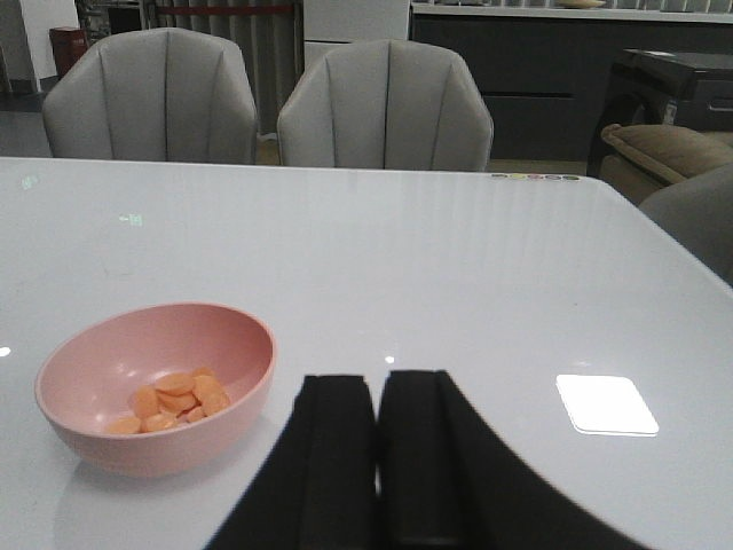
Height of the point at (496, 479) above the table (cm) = 19.8
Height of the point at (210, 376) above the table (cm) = 2.3
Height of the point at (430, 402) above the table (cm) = 19.0
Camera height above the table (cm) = 25.9
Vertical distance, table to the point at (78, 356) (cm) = 5.3
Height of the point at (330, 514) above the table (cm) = 19.6
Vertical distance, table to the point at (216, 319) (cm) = 5.4
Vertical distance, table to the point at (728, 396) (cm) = 0.0
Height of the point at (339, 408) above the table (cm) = 19.1
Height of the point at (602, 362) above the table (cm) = 0.0
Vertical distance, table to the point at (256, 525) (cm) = 19.8
